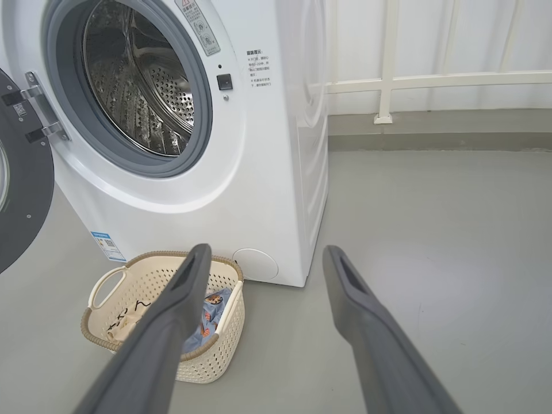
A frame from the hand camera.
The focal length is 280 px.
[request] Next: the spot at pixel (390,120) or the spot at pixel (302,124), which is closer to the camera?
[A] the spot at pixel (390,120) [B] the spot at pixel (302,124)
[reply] [B]
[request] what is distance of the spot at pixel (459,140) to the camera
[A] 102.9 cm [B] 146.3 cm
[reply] [A]
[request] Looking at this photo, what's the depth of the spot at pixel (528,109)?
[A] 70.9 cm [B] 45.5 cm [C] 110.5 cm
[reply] [C]
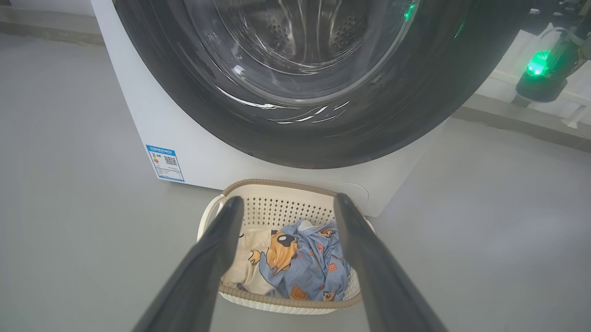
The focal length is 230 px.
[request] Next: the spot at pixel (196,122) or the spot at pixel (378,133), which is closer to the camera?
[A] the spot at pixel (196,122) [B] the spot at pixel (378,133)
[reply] [B]
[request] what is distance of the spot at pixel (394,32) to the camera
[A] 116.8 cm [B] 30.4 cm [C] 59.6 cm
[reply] [B]
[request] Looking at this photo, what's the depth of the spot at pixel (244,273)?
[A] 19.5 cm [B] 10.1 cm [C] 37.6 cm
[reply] [C]
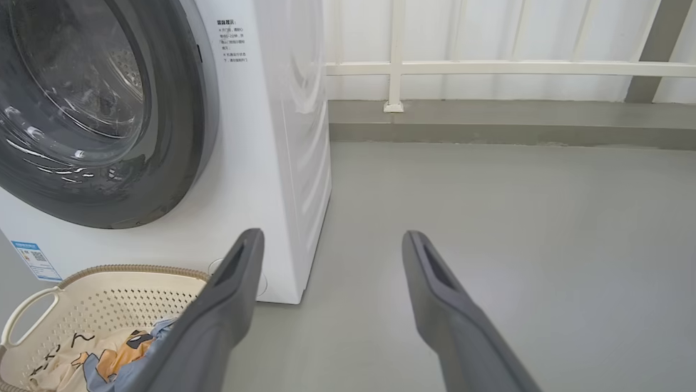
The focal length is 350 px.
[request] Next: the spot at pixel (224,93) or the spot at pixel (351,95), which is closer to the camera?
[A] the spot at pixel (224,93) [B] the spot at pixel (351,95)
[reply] [A]
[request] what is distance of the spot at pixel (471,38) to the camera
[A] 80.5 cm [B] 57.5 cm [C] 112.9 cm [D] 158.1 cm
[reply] [C]
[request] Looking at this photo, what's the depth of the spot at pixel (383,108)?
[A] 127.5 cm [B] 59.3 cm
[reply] [A]
